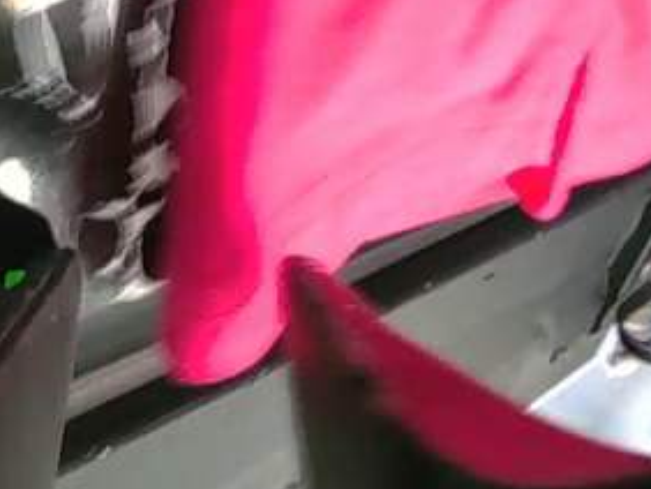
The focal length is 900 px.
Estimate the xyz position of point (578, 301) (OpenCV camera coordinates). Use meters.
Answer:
(0.099, 0.022, 0.384)

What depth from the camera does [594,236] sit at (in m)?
0.351

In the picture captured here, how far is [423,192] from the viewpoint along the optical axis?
0.709 ft

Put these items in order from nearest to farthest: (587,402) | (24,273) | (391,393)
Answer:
(391,393), (24,273), (587,402)

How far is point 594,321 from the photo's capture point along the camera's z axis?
1.373 ft

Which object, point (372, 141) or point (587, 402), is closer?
point (372, 141)

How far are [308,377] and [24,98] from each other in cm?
5.4

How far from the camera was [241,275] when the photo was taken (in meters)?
0.164

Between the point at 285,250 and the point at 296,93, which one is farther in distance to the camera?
the point at 285,250

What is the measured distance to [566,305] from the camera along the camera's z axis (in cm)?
37.5

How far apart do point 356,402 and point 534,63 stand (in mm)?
144

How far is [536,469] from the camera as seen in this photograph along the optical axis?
70 millimetres

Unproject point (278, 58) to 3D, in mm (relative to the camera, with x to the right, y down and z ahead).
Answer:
(-8, -30, 145)

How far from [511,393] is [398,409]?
1.024 feet

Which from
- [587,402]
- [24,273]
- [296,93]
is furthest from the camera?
[587,402]

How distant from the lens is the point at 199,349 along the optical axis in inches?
6.78

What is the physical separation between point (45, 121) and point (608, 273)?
31.1cm

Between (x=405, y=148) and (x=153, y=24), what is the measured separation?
3.08 inches

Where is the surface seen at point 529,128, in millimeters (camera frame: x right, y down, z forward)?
(50, -30, 234)

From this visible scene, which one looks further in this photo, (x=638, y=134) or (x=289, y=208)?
(x=638, y=134)

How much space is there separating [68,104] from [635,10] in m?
0.163

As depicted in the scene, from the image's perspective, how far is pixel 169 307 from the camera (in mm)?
171

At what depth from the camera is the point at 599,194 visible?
33.4 centimetres
